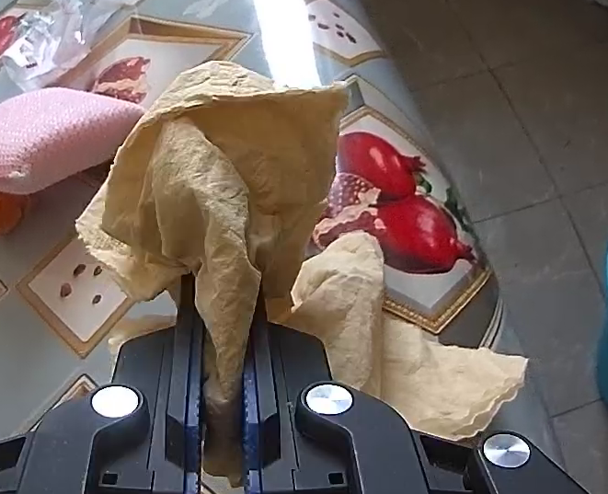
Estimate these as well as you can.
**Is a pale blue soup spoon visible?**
no

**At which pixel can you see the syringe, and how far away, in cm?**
I don't see any syringe in this image.

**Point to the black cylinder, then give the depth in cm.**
I don't see any black cylinder in this image.

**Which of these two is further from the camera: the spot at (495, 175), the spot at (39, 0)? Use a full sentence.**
Comparing the spot at (39, 0) and the spot at (495, 175), the more distant object is the spot at (495, 175).

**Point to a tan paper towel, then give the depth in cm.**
(223, 193), 9.8 centimeters

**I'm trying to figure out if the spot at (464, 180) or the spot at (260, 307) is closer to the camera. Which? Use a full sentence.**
In the comparison between the spot at (464, 180) and the spot at (260, 307), the closer to the camera is the spot at (260, 307).

